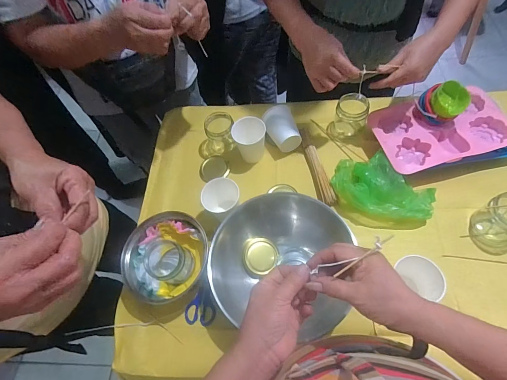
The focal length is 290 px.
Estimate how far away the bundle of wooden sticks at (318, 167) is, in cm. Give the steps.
Edge pixels: (300, 129), (332, 206)
Physical size: about 18.3 cm
Apparent size = sqrt((332 - 300)^2 + (206 - 129)^2) = 83 px
Depth = focal length * physical size / apparent size = 290 * 18.3 / 83 = 63.9 cm
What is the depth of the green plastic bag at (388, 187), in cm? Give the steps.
Edge pixels: (339, 161), (428, 219)
Physical size: about 21.4 cm
Apparent size = sqrt((428 - 339)^2 + (219 - 161)^2) = 106 px
Depth = focal length * physical size / apparent size = 290 * 21.4 / 106 = 58.5 cm
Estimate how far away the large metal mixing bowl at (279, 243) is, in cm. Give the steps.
Edge pixels: (298, 193), (298, 342)
Physical size: about 26.6 cm
Apparent size = 342 - 193 = 149 px
Depth = focal length * physical size / apparent size = 290 * 26.6 / 149 = 51.8 cm
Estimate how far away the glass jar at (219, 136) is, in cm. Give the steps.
Edge pixels: (219, 111), (219, 155)
Physical size: about 10.1 cm
Apparent size = 155 - 111 = 44 px
Depth = focal length * physical size / apparent size = 290 * 10.1 / 44 = 66.6 cm
